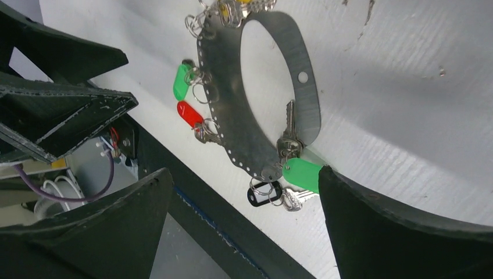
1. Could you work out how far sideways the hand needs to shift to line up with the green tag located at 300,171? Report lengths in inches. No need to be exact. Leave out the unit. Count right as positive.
2
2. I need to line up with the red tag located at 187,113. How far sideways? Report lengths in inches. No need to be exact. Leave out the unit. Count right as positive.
-3
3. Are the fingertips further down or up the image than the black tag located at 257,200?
Up.
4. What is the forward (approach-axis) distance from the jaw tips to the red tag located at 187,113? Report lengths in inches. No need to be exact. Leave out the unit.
5
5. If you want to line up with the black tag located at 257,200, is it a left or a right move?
right
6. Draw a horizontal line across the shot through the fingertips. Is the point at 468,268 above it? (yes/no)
No.
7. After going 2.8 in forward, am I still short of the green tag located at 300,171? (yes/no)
No.
